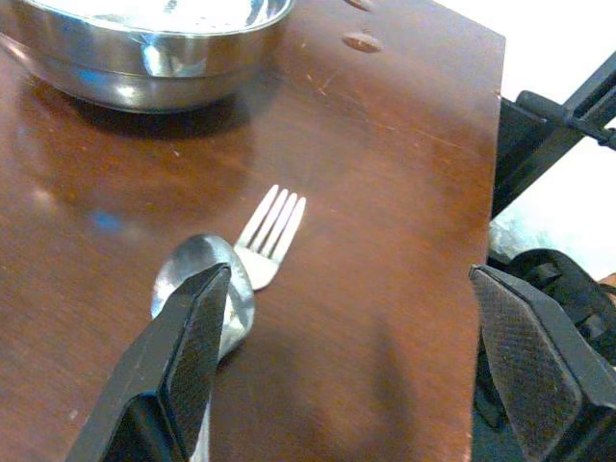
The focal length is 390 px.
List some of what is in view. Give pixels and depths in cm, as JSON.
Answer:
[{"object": "fork", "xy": [270, 237], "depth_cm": 19.0}]

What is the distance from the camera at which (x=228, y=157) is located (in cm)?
21.8

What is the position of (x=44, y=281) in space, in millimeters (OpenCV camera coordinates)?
(-100, 21, 148)

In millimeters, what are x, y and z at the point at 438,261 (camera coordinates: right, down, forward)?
(71, 19, 209)

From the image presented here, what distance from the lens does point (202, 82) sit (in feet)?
0.596

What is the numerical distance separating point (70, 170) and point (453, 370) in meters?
0.200

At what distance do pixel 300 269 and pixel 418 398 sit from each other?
0.074m

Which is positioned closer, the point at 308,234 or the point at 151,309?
the point at 151,309

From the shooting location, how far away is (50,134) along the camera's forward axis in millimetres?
194

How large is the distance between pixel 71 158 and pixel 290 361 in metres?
0.143

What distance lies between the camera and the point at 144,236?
0.172 m

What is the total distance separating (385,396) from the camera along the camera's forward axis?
0.517 ft

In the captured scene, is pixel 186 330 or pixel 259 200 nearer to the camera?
pixel 186 330

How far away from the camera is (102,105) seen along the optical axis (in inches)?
7.36

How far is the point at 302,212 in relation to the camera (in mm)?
206

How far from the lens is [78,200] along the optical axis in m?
0.175

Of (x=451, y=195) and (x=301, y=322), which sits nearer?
(x=301, y=322)

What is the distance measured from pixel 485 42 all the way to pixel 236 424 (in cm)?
48.0
